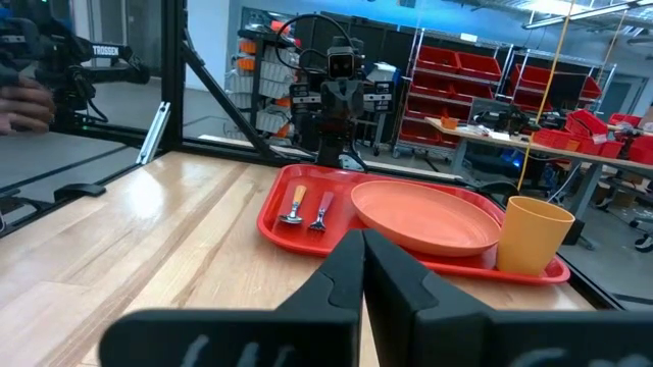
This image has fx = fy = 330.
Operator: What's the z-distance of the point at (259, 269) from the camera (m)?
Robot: Somewhere near 0.386 m.
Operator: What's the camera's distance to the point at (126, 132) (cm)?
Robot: 77.0 cm, roughly.
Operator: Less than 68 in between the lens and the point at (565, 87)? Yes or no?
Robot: No
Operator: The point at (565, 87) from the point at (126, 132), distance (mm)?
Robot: The distance is about 4571 mm.
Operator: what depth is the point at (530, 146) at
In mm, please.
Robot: Close to 2333 mm.
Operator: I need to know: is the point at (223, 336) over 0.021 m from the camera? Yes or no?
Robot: Yes
